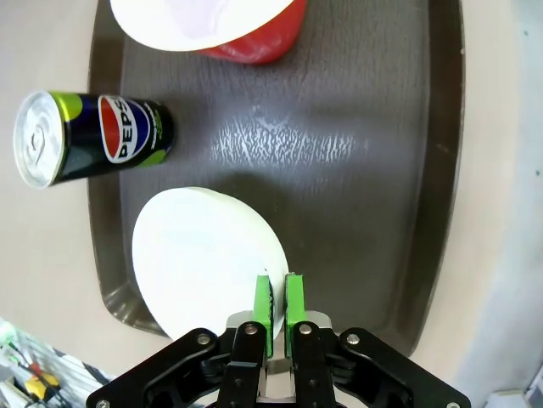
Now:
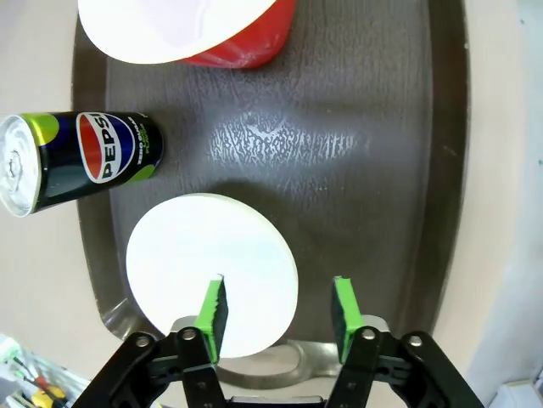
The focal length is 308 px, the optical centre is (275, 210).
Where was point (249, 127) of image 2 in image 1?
[257, 119]
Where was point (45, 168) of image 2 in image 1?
[68, 143]
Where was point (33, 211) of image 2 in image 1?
[51, 184]
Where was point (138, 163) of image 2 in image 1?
[152, 147]
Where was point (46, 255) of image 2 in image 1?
[51, 236]
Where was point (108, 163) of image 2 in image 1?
[124, 144]
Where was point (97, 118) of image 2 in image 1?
[116, 101]
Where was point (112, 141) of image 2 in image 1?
[130, 124]
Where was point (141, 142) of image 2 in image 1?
[155, 127]
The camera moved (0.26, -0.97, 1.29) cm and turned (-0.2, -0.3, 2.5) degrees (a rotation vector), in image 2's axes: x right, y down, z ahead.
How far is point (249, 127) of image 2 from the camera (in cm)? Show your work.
Same point in image 1: (257, 119)
Lens distortion: small
Without the rotation = (257, 119) rotated by (0.2, 0.3, -2.5) degrees = (255, 119)
Parallax in y = 119 - 127 = -8 px, too small to triangulate
Depth by eye: about 20.4 cm
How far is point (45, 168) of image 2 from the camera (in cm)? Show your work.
Same point in image 1: (68, 143)
Lens distortion: too large to triangulate
Depth by eye: about 11.1 cm
